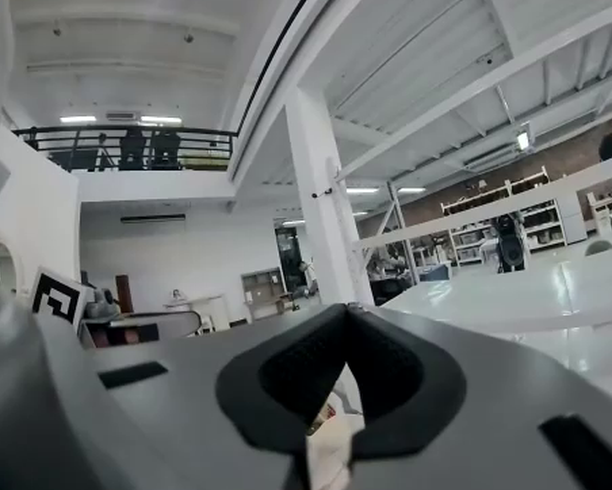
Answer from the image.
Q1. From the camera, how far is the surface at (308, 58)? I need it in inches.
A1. ~41.0 in.

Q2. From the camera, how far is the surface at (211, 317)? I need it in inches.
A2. ~155.5 in.

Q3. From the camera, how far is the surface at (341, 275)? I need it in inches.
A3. ~46.3 in.

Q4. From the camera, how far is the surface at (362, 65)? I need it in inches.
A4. ~51.0 in.

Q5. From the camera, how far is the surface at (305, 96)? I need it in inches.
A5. ~49.0 in.

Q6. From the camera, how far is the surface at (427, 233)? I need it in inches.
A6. ~29.0 in.

